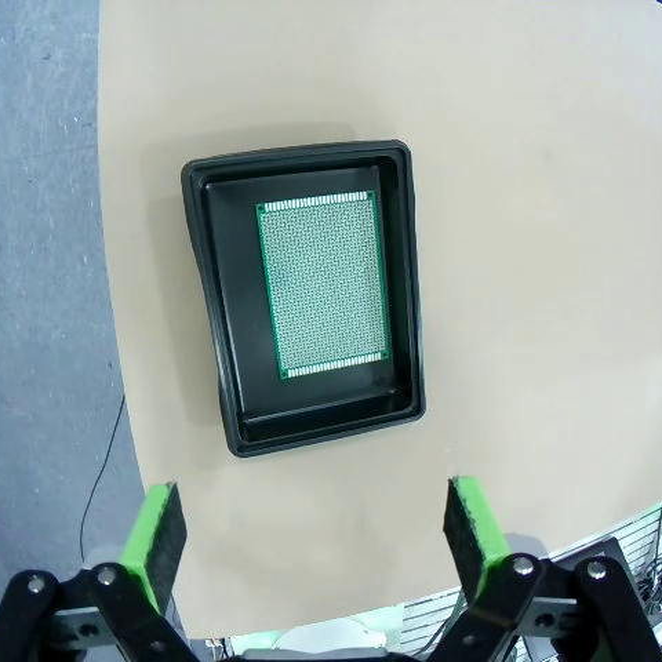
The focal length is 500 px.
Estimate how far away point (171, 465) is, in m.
0.34
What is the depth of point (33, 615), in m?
0.08
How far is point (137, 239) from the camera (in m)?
0.29
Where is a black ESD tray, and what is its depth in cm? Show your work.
Position in the image: (273, 413)
Opposite edges: (209, 309), (416, 280)
Size in pixels = sqrt((416 - 209)^2 + (309 - 280)^2) = 209 px
Real size ≈ 13.1 cm
Distance = focal length * real size / size in pixels = 500 * 13.1 / 209 = 31.3 cm
